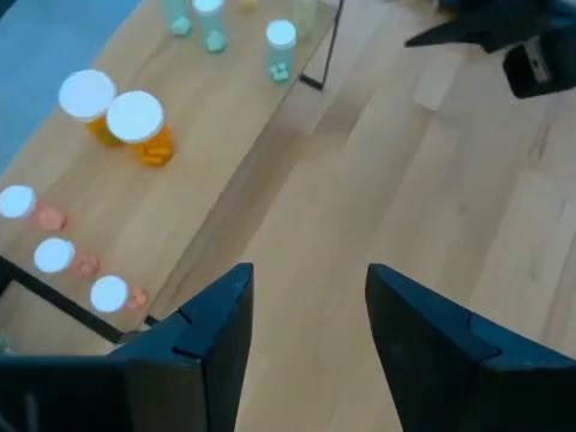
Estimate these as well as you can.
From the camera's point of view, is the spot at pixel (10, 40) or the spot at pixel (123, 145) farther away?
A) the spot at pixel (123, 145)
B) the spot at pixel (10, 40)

B

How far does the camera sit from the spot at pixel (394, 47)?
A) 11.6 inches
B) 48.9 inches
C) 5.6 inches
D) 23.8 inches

D

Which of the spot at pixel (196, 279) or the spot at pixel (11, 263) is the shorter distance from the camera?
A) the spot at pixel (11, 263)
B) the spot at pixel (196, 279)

A

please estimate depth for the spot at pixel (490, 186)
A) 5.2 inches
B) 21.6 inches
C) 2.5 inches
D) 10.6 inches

B

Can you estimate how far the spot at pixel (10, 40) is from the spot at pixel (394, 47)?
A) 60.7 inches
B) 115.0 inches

A

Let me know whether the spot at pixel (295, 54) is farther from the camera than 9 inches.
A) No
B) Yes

B

